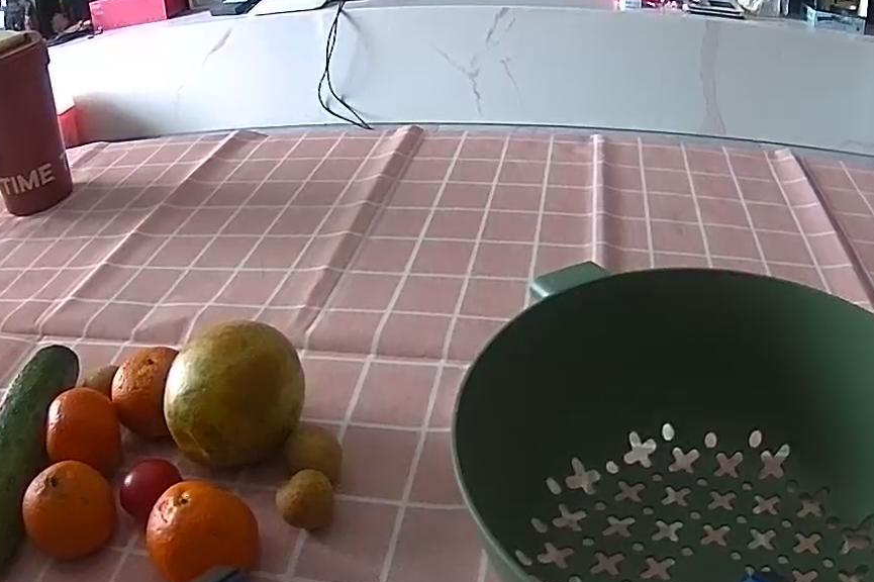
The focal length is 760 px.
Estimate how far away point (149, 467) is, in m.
0.307
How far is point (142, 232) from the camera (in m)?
0.524
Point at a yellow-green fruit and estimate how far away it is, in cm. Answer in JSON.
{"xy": [236, 387], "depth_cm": 30.3}
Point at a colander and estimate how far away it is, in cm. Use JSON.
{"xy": [658, 438], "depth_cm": 33.8}
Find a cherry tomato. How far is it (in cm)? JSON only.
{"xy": [147, 479], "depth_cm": 30.3}
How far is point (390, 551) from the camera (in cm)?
30.2
